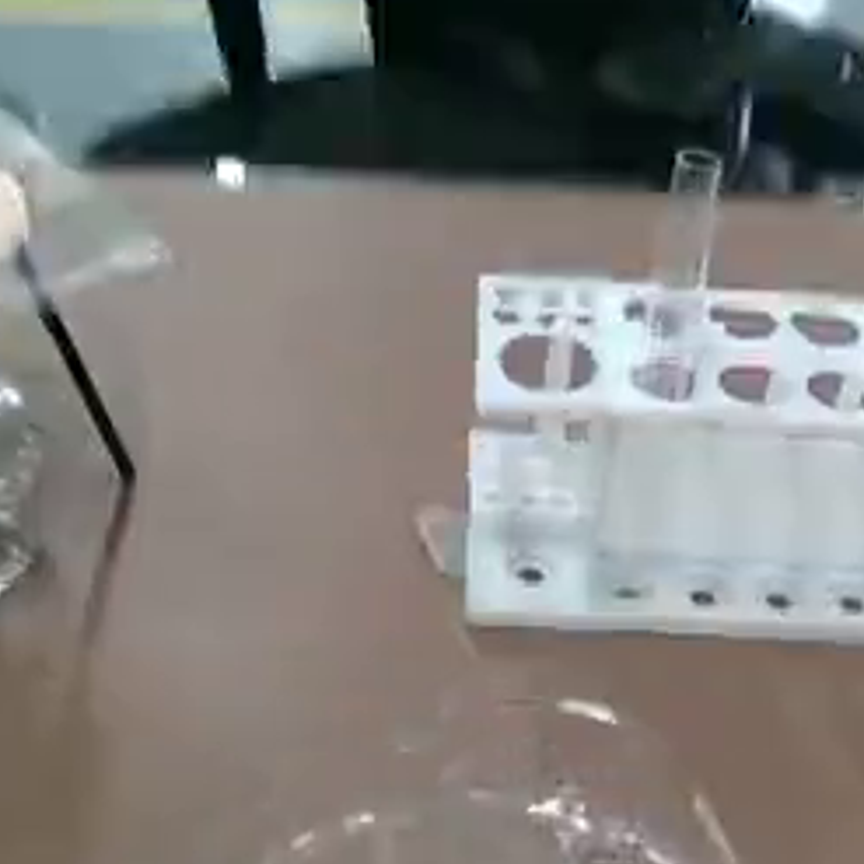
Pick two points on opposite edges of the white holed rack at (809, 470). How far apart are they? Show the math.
Real size ~ 11.8 cm
Opposite edges: (812, 637), (829, 298)
Size in pixels = sqrt((829 - 812)**2 + (637 - 298)**2) = 339 px
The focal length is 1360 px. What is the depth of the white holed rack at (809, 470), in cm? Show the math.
Distance = focal length * real size / size in pixels = 1360 * 11.8 / 339 = 47.3 cm
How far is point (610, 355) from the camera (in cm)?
42.6
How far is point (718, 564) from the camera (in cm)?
49.8
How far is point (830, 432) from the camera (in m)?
0.415
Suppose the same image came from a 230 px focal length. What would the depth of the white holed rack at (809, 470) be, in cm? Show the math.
Distance = focal length * real size / size in pixels = 230 * 11.8 / 339 = 8.0 cm
